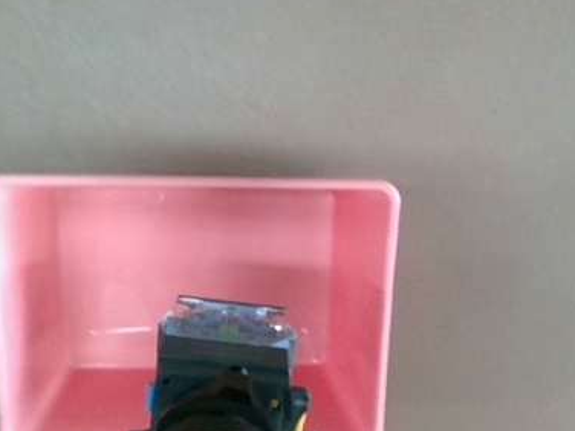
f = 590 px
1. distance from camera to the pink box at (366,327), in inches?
Looks like 9.4 inches.
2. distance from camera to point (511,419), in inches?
Looks like 12.4 inches.
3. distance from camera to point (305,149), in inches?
Looks like 10.9 inches.
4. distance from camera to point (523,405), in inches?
Looks like 12.4 inches.
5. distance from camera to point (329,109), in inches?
Looks like 10.8 inches.
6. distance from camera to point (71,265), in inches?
Looks like 10.6 inches.
